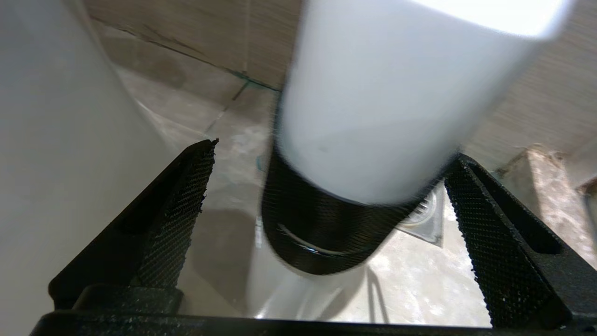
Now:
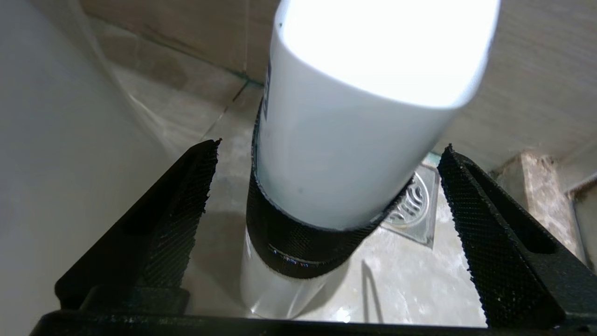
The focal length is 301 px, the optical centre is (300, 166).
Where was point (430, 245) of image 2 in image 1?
[439, 244]
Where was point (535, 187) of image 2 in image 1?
[545, 182]
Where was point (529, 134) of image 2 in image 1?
[536, 129]
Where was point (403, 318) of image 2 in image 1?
[415, 319]
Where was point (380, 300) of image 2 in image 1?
[387, 301]
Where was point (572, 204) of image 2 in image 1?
[584, 199]
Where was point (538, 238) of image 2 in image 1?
on the gripper
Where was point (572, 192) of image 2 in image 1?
[583, 187]
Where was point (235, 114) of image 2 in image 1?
[235, 113]
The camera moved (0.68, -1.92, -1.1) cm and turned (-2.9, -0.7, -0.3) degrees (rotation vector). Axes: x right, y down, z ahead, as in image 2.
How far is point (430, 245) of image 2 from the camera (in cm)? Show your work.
Same point in image 1: (439, 244)
Lens distortion: small
With the camera's turn undone = (439, 244) rotated by (2.9, 0.7, 0.3) degrees = (441, 229)
Parallax in y = 229 - 245 = -16 px
Pixels from centre = 229 - 166 = 63 px
Depth = (focal length * move down - pixels from centre * move ahead) / parallax = (301 * (-1.92) - 63 * (-1.1)) / (-16) = (-577.92 - (-69.3)) / (-16) = -508.62 / (-16) = 31.8 cm
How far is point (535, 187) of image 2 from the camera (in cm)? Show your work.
Same point in image 1: (545, 182)
Lens distortion: small
With the camera's turn undone = (545, 182) rotated by (2.9, 0.7, 0.3) degrees = (551, 168)
Parallax in y = 168 - 187 = -19 px
Pixels from centre = 168 - 166 = 2 px
Depth = (focal length * move down - pixels from centre * move ahead) / parallax = (301 * (-1.92) - 2 * (-1.1)) / (-19) = (-577.92 - (-2.2)) / (-19) = -575.72 / (-19) = 30.3 cm
